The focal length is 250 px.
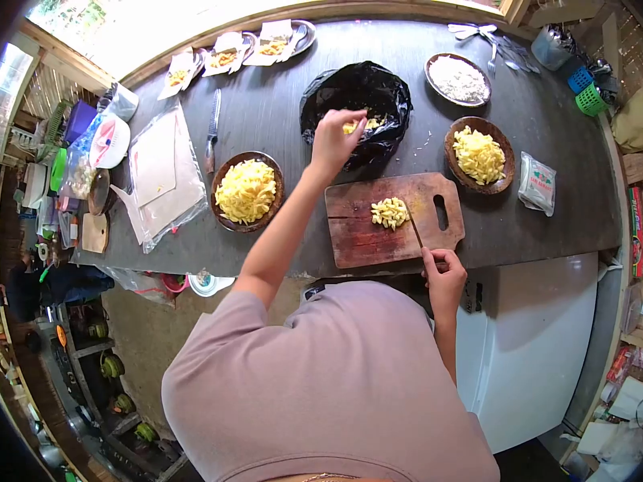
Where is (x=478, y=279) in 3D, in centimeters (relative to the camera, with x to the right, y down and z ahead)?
(51.2, 13.1, 68.6)

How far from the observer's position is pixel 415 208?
502 mm

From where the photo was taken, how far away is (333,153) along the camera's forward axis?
40.6cm

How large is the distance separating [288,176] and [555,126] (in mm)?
858

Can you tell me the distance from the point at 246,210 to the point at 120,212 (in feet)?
1.928

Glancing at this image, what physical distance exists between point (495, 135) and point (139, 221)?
1069 mm

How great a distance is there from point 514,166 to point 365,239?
42.6 cm

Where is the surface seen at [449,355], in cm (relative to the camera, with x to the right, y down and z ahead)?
(23.2, 21.4, 37.5)

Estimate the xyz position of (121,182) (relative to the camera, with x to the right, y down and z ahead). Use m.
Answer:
(-0.766, -0.211, 0.687)

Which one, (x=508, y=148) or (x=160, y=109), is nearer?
(x=508, y=148)

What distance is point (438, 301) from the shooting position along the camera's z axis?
0.394 m

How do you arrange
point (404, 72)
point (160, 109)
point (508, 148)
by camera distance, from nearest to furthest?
1. point (508, 148)
2. point (404, 72)
3. point (160, 109)

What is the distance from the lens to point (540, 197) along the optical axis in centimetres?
42.1

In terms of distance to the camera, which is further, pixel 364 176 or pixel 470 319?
pixel 470 319

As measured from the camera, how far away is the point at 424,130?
509mm

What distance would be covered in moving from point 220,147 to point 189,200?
0.166 metres

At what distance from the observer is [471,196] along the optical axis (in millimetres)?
490

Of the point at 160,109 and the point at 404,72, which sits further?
the point at 160,109

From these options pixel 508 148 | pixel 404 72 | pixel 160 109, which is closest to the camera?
pixel 508 148

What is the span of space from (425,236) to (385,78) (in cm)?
37.7

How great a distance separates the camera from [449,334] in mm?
381

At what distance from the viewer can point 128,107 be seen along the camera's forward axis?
0.671 metres

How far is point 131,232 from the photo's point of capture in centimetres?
65.7
